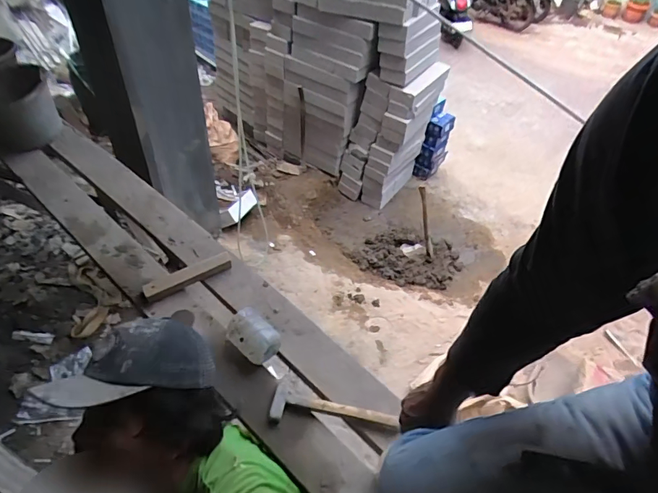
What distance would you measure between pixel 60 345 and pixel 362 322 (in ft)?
5.379

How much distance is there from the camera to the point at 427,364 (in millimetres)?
2407

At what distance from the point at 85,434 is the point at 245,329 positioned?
37.2cm

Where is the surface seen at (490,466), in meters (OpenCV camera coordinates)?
(0.161, 0.220, 0.431)

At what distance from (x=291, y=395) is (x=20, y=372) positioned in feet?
5.923

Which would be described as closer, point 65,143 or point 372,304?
point 65,143

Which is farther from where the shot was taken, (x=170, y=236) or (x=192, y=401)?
(x=170, y=236)

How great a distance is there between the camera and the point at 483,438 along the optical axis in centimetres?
45.2

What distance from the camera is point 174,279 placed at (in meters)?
1.084

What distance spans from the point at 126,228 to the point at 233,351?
0.507 meters

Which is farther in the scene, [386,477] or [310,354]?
[310,354]

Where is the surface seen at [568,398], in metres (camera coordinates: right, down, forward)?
(0.264, 0.167, 0.475)

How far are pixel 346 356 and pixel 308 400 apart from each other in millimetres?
139

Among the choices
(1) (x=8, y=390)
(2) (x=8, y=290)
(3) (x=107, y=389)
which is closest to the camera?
(3) (x=107, y=389)

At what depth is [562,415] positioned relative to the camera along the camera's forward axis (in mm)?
449

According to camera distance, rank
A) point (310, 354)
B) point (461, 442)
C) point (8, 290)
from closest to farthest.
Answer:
point (461, 442)
point (310, 354)
point (8, 290)

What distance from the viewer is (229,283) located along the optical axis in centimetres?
112.3

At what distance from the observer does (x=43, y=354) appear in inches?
85.42

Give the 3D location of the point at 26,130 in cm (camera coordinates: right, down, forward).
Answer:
(-98.2, -37.8, 139.7)

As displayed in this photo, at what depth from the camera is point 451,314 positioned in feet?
9.152

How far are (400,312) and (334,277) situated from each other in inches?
19.21

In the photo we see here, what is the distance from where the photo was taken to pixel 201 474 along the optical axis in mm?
697

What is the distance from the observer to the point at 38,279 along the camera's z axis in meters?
2.358
